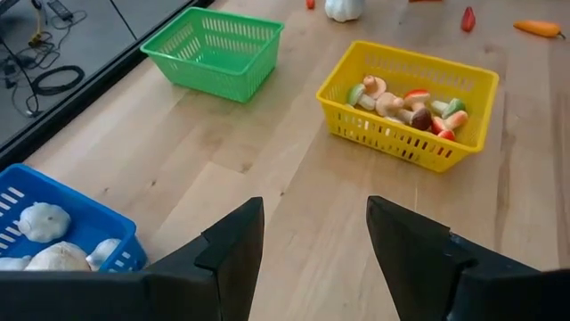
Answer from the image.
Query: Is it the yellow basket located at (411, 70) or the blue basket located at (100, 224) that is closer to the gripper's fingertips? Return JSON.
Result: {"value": "blue basket"}
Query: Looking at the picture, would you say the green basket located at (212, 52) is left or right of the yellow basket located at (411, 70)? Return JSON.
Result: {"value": "left"}
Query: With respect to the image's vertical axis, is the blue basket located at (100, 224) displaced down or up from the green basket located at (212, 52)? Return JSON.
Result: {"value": "down"}
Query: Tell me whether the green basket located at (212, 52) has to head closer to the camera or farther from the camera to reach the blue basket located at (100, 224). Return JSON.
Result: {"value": "closer"}
